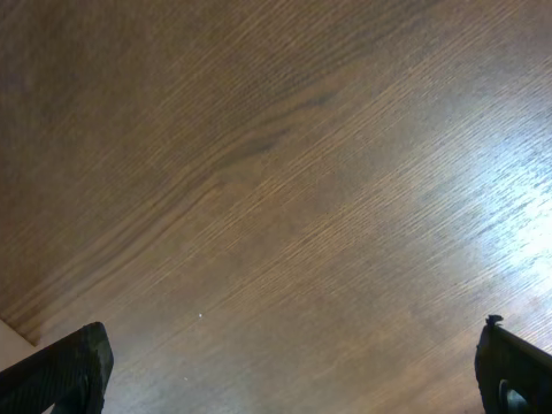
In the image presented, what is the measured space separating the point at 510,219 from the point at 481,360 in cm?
22.5

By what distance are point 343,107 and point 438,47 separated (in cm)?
7.3

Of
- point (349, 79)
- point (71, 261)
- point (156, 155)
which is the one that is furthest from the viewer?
point (71, 261)

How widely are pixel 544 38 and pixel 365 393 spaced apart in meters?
0.309

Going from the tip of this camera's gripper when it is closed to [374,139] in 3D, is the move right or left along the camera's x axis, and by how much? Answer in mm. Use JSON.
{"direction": "right", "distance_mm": 65}

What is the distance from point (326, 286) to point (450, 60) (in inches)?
7.38

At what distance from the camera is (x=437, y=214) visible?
275 millimetres

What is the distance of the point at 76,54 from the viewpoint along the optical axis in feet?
0.831

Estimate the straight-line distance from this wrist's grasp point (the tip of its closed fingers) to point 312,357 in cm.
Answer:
24.3

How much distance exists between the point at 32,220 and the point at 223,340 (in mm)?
176

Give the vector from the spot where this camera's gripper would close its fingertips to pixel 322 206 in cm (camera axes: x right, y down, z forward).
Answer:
(3.0, -3.5, 18.2)

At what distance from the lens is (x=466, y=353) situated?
310 mm

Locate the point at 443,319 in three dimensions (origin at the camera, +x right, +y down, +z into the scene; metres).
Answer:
(0.139, 0.093, 0.301)

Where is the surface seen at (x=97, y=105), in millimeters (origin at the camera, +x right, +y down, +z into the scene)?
(-123, -70, 263)

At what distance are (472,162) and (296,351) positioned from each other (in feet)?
0.676

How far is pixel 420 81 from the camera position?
248 millimetres

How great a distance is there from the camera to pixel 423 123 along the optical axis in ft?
0.840

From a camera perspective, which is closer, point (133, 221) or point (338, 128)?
point (338, 128)

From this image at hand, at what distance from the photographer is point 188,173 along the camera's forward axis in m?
0.274

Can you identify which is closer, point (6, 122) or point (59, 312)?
point (6, 122)

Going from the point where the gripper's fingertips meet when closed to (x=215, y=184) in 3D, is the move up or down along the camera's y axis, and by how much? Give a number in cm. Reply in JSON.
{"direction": "up", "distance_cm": 5.1}

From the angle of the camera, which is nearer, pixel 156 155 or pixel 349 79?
pixel 349 79

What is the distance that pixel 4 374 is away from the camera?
0.230ft

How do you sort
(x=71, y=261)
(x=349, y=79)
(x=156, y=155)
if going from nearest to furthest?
(x=349, y=79) < (x=156, y=155) < (x=71, y=261)

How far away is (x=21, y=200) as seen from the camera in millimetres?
286

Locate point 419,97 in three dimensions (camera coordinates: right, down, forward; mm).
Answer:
(99, -76, 251)

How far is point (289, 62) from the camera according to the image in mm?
249
